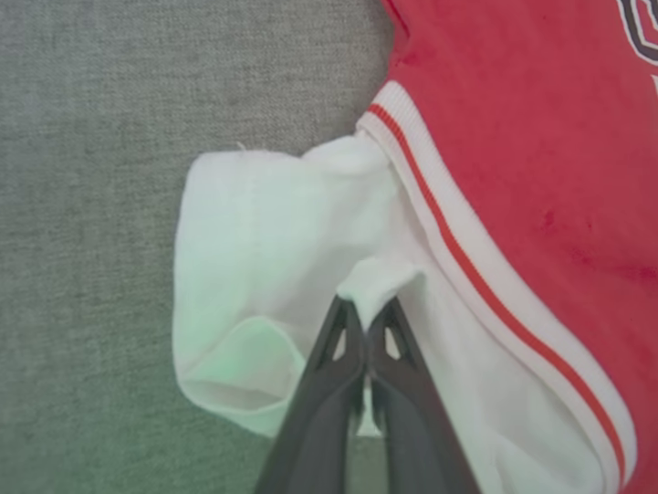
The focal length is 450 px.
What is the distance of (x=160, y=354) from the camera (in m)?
0.117

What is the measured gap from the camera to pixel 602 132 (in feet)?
0.422

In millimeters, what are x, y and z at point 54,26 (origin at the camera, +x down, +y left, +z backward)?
(-61, 76, -126)

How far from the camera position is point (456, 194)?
0.387 ft

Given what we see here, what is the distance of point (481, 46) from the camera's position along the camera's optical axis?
0.127 metres

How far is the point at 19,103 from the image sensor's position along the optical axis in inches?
4.81

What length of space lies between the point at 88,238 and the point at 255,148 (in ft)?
0.157

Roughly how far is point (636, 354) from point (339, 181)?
9.5 cm

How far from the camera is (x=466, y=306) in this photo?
0.381 feet

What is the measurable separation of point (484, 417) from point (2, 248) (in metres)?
0.129

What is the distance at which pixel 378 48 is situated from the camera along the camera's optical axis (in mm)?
130

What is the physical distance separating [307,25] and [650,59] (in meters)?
0.115

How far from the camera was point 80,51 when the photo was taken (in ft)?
0.411

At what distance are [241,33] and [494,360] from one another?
11.5 cm

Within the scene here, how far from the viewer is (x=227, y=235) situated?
11.1 centimetres

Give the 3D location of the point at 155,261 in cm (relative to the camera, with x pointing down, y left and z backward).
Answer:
(0.4, 4.4, -11.9)

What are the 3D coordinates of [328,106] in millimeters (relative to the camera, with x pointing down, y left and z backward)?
(-40, 0, -127)

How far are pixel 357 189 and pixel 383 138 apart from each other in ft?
0.052
